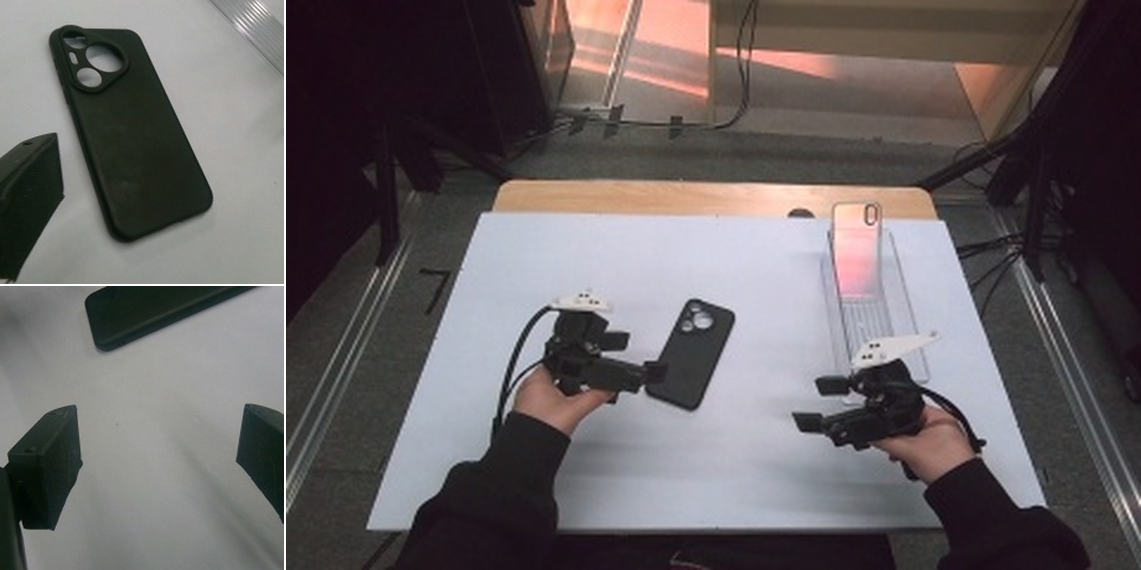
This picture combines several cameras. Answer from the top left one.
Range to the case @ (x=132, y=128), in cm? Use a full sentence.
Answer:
The case @ (x=132, y=128) sits 18.9 centimetres from the camera.
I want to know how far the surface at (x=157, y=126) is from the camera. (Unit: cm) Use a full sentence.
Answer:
The camera is separated from the surface at (x=157, y=126) by 19.7 centimetres.
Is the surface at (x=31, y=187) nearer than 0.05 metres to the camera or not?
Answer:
No.
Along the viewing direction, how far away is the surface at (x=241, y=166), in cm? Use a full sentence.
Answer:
From the lens, the surface at (x=241, y=166) is about 22.1 centimetres away.
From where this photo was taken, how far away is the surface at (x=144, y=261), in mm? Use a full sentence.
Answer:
The surface at (x=144, y=261) sits 161 millimetres from the camera.
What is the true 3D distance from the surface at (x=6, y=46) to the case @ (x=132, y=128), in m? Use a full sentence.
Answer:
The Euclidean distance from the surface at (x=6, y=46) to the case @ (x=132, y=128) measures 0.108 metres.
